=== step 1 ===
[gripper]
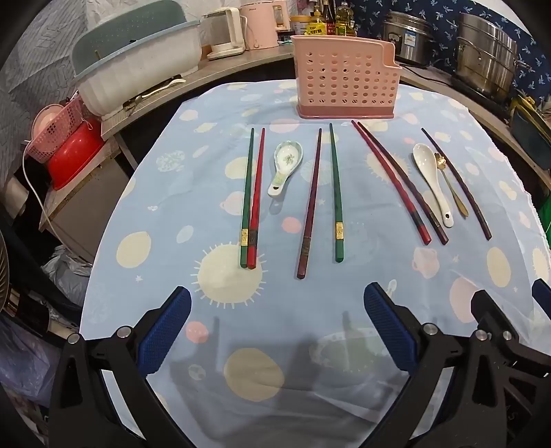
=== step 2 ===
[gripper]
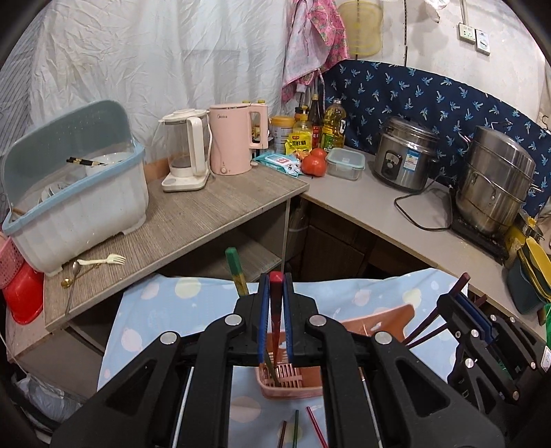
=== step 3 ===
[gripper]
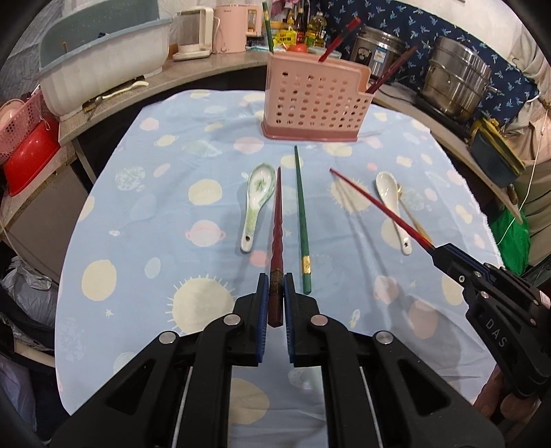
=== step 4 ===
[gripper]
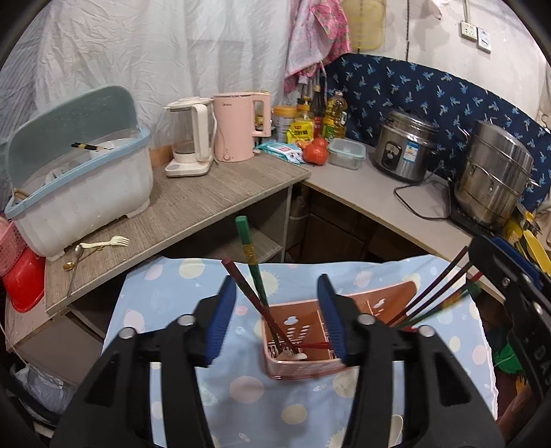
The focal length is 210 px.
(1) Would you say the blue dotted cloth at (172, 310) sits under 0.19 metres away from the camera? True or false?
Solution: false
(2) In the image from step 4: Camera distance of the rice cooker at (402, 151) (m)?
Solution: 0.65 metres
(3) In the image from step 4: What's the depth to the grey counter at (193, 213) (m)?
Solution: 0.46 metres
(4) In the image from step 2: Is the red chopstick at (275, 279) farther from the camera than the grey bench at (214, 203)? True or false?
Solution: false
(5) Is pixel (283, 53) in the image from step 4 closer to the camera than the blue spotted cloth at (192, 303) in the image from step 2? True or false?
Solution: false
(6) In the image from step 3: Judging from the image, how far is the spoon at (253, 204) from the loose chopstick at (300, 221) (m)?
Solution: 0.06 metres
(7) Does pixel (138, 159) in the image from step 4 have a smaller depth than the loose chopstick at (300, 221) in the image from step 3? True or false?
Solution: false
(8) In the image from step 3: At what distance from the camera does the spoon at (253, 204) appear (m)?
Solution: 0.25 metres
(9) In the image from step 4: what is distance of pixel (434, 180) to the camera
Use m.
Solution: 0.80 metres
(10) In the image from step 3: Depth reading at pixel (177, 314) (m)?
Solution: 0.17 metres
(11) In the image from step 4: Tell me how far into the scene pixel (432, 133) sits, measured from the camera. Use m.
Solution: 0.59 metres
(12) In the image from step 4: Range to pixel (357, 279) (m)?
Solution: 0.38 metres
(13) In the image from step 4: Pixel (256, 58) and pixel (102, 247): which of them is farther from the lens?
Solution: pixel (256, 58)
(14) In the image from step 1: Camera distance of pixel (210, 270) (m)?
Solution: 0.20 metres
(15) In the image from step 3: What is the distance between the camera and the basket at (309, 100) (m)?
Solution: 0.29 metres
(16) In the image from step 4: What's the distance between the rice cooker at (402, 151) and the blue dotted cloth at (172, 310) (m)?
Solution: 0.84 metres
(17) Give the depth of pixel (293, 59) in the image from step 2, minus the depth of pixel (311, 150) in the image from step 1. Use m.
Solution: 0.51 metres
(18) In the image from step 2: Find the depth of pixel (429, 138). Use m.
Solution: 0.58 metres
